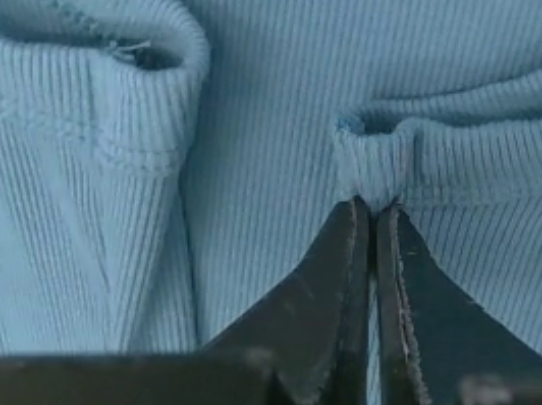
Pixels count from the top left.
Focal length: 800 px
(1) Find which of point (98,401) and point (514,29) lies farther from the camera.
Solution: Point (514,29)
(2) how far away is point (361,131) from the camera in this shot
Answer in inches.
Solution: Roughly 6.0in
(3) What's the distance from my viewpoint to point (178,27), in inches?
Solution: Roughly 5.9in
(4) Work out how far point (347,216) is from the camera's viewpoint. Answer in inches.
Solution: Roughly 5.2in
